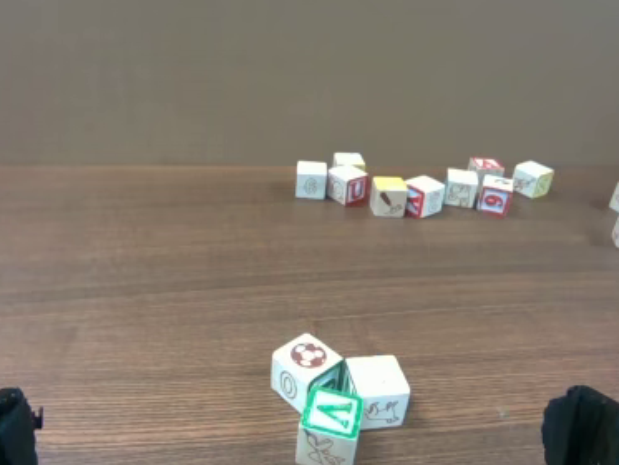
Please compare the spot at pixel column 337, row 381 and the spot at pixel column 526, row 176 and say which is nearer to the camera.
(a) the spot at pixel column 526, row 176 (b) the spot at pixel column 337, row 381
b
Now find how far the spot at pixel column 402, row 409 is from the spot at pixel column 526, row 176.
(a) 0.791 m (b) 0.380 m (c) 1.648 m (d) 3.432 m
b
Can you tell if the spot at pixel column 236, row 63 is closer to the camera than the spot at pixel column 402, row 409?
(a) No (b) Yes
a
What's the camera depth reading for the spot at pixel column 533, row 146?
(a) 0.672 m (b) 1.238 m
a
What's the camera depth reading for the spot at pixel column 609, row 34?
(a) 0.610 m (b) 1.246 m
a
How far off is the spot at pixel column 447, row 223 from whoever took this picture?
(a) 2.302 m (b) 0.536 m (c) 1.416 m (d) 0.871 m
b
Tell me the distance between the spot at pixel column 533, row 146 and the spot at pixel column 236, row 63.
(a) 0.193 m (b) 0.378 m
b
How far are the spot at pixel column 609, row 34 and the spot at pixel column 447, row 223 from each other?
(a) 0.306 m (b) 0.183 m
a
